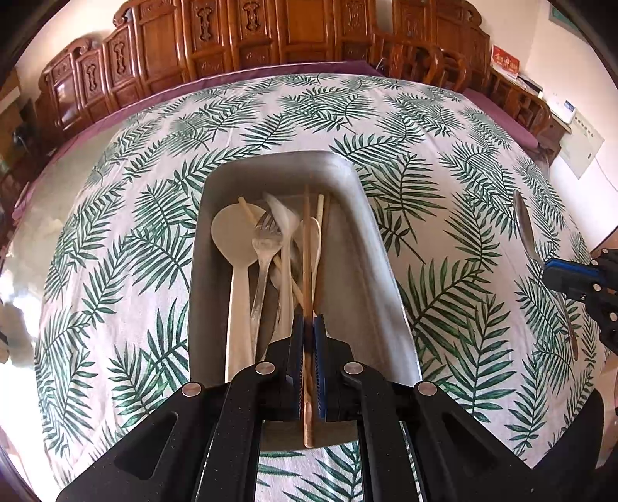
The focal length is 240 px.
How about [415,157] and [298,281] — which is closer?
[298,281]

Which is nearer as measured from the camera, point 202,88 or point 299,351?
point 299,351

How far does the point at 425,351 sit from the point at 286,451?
0.420 feet

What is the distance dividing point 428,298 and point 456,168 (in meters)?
0.214

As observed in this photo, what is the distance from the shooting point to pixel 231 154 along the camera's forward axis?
269 millimetres

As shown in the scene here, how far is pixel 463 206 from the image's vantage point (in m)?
0.233

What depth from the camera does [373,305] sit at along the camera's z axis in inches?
6.89

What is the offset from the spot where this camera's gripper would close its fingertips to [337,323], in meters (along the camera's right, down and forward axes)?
(0.022, 0.010, 0.040)

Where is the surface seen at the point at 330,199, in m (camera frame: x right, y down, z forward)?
(0.021, -0.061, 0.222)

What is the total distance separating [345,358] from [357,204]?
0.416ft

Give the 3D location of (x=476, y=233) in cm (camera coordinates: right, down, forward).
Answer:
(18.6, -3.3, 21.5)

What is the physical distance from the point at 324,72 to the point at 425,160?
780mm

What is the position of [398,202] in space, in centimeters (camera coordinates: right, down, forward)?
(9.4, -6.4, 23.1)

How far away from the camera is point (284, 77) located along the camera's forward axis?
0.416 meters

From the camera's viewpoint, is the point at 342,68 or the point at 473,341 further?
the point at 342,68

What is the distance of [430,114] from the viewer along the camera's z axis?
35.5cm

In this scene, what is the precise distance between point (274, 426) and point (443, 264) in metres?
0.196

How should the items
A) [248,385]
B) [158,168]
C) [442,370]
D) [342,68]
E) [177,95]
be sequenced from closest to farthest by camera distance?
[248,385], [442,370], [158,168], [177,95], [342,68]

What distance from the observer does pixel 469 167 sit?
0.272 metres

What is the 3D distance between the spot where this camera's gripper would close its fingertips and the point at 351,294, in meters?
0.062

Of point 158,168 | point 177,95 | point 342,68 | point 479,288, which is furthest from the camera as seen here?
point 342,68

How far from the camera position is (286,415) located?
2.53 inches

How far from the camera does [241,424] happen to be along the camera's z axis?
0.052m

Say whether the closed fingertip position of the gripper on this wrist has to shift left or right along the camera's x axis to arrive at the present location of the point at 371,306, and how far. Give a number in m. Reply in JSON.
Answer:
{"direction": "right", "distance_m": 0.048}

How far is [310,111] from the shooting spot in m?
0.327

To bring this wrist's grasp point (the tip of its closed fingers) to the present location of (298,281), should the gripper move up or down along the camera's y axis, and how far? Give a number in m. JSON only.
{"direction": "up", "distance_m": 0.021}

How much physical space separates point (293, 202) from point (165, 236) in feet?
0.443
